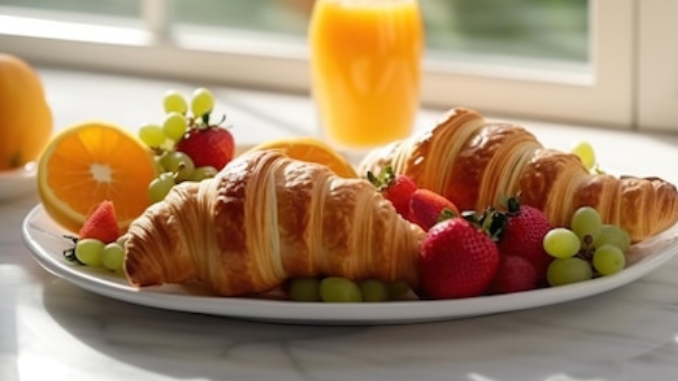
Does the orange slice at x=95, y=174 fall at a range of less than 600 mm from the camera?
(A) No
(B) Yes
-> (A)
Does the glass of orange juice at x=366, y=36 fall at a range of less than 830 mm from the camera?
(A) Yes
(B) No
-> (B)
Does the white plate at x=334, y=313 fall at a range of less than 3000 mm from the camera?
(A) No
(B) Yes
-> (B)
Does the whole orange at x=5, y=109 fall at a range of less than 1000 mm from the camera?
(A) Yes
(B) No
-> (B)
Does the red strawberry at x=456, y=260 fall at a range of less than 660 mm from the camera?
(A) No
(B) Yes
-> (A)
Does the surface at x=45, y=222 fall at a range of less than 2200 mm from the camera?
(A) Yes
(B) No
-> (A)
